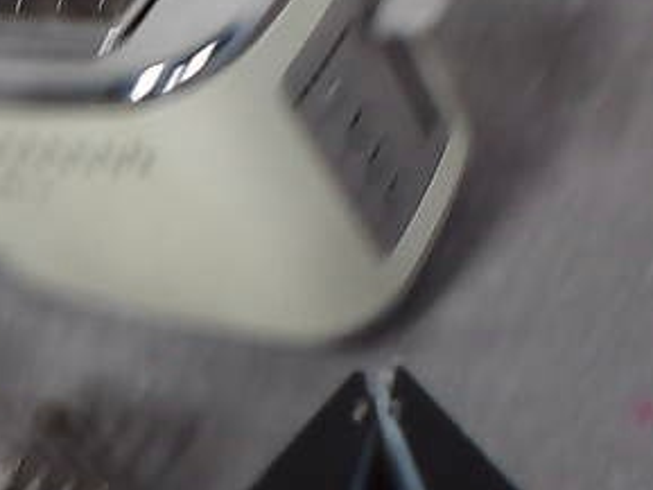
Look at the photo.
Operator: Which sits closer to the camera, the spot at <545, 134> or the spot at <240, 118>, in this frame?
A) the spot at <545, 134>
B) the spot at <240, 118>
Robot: B
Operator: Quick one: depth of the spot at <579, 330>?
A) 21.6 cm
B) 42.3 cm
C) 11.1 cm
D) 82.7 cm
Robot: B
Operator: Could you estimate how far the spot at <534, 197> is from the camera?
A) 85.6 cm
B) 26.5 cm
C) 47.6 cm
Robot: C
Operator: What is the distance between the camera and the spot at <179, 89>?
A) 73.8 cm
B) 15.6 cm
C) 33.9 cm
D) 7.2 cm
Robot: C
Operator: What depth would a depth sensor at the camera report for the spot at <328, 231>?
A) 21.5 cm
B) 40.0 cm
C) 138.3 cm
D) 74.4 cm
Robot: B
